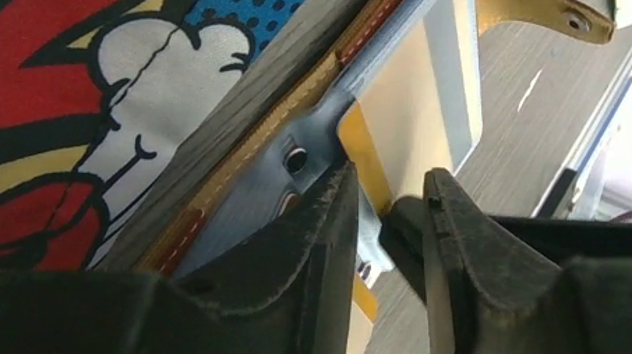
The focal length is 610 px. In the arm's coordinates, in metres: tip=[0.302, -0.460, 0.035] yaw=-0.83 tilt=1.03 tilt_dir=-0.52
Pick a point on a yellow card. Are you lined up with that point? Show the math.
Yellow card: at (424, 88)
Where the gripper would land if lowered vertically: (369, 163)
Error right in the image ~ 0.026 m
Error up in the image ~ 0.009 m
Image right, in the arm's axes = (cos(yaw), sin(yaw)) = (cos(-0.83), sin(-0.83)) = (0.675, -0.738)
Image up, in the arm's axes = (-sin(yaw), cos(yaw)) = (0.738, 0.675)
Move = error right * image right + error up * image up = 0.026 * (0.675, -0.738) + 0.009 * (0.738, 0.675) = (0.024, -0.013) m
Goal = tip + move = (0.302, -0.460) + (0.024, -0.013) = (0.326, -0.473) m
Length of the move = sqrt(0.024**2 + (-0.013)**2) = 0.027 m
Lined up (within 0.02 m)? 0.027 >= 0.02, so no
